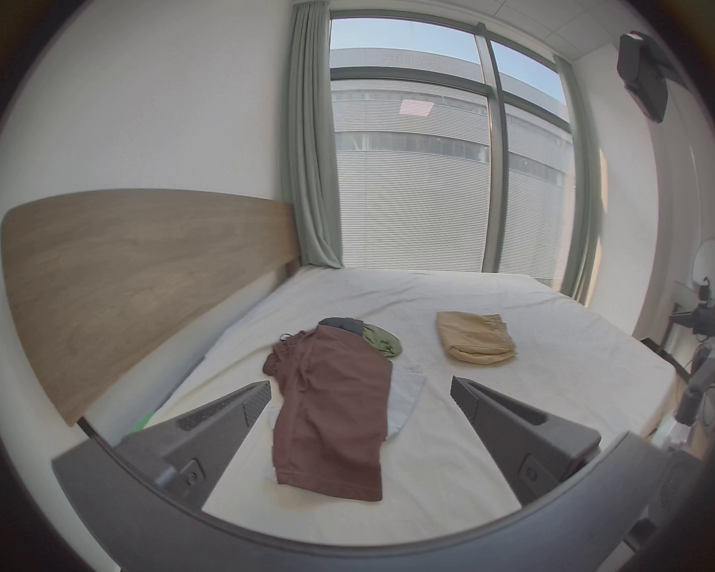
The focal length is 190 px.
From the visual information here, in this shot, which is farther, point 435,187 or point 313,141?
point 435,187

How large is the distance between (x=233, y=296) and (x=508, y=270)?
201.1 cm

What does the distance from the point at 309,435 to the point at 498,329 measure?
0.622 meters

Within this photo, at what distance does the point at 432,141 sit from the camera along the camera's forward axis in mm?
1250

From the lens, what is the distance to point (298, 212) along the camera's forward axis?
50.10 inches

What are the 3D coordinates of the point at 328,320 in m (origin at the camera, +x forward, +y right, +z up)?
(0.611, -0.092, -0.110)

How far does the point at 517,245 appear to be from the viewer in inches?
54.06

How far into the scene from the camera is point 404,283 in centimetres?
112.1

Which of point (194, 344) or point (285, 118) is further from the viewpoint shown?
point (285, 118)

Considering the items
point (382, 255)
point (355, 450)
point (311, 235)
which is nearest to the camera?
point (355, 450)

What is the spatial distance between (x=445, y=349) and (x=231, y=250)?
33.33 inches

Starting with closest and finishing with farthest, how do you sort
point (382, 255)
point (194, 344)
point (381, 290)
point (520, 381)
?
1. point (520, 381)
2. point (194, 344)
3. point (381, 290)
4. point (382, 255)

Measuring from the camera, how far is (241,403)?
65mm

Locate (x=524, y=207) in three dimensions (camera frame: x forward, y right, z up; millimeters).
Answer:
(1262, 1443, 679)

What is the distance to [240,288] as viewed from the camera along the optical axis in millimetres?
730

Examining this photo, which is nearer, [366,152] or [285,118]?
[285,118]

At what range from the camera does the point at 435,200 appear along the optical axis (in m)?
1.390

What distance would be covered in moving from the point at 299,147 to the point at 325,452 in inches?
59.23

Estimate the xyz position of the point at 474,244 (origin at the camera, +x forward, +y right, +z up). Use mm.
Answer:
(1485, 1014, 367)

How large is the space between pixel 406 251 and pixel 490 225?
31.10 inches

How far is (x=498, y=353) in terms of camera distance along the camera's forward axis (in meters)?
0.483

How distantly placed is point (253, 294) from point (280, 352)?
0.513 meters

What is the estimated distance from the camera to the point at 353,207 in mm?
1420
